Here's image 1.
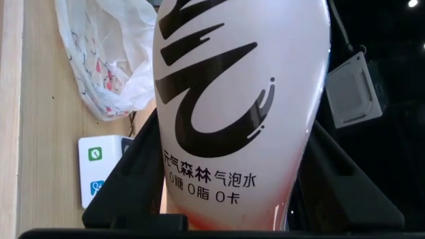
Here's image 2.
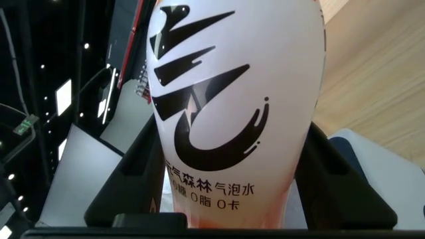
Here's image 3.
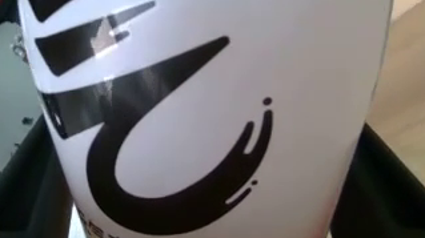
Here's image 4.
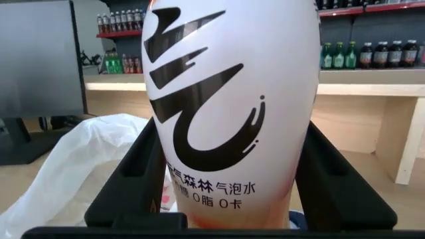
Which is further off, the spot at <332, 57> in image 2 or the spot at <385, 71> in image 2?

I think the spot at <332, 57> in image 2.

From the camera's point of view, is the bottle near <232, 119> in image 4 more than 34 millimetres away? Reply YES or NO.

YES

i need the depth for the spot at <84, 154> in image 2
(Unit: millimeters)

641 millimetres or so.

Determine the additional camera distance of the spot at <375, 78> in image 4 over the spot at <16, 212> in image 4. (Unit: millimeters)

That's about 71 millimetres.

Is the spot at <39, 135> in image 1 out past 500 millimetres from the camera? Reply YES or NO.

NO

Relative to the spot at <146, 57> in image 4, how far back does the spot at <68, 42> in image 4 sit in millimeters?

Estimated 472 millimetres.

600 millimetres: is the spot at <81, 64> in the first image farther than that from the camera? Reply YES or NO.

NO

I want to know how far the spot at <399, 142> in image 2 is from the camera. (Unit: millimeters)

About 173 millimetres from the camera.

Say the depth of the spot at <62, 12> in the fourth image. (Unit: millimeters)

That's 520 millimetres.

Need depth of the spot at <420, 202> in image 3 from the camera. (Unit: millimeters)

Estimated at 89 millimetres.

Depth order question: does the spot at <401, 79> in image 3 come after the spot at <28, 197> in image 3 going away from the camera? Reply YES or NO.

YES

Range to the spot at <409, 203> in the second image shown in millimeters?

Close to 108 millimetres.

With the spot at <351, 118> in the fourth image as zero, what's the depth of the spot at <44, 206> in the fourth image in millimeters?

Looks like -121 millimetres.

